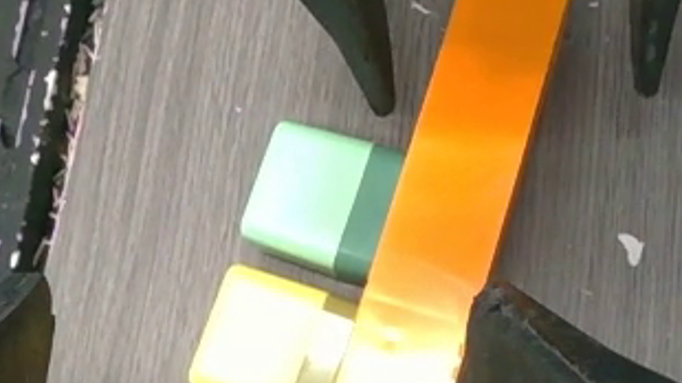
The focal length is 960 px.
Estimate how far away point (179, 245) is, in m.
0.323
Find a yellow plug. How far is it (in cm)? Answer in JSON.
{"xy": [271, 348], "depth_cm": 27.8}
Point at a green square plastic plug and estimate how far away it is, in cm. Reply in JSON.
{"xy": [324, 190], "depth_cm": 28.8}
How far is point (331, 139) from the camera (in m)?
0.294
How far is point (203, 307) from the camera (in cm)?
31.6
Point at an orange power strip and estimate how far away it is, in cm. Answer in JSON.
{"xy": [441, 241], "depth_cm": 25.7}
